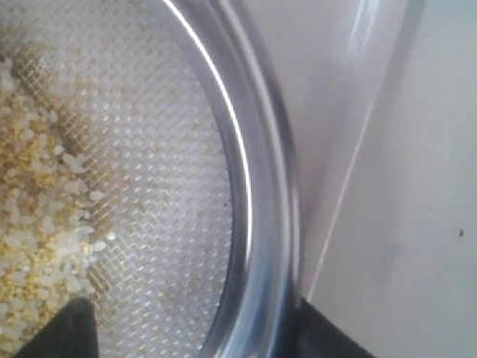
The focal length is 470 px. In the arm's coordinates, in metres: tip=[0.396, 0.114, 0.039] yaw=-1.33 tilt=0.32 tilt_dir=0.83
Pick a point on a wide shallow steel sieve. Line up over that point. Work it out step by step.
Wide shallow steel sieve: pixel (194, 198)
Spot straight below the gripper: (190, 320)
Error right in the image ≈ 0.001 m
Error up in the image ≈ 0.036 m
Image right, in the arm's axes = (cos(yaw), sin(yaw)) = (cos(-1.33), sin(-1.33)) = (0.238, -0.971)
Image up, in the arm's axes = (-sin(yaw), cos(yaw)) = (0.971, 0.238)
Move = error right × image right + error up × image up = 0.001 × (0.238, -0.971) + 0.036 × (0.971, 0.238) = (0.035, 0.008) m
Target = tip + move = (0.396, 0.114) + (0.035, 0.008) = (0.431, 0.122) m
Length of the move = √(0.035² + 0.008²) = 0.036 m
Lined up to begin with (within 0.02 m)? 0.036 ≥ 0.02, so no
